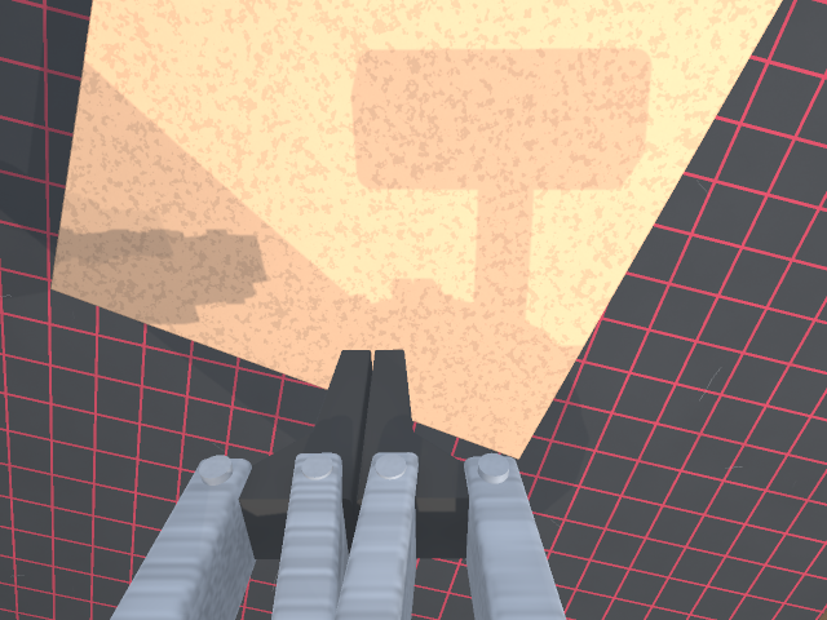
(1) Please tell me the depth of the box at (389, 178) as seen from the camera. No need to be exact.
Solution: 0.17 m
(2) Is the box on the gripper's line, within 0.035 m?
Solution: yes
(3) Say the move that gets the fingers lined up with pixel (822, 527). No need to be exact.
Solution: 0.24 m to the right and 0.19 m down
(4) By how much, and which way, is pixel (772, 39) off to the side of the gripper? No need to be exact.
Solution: 0.15 m to the right
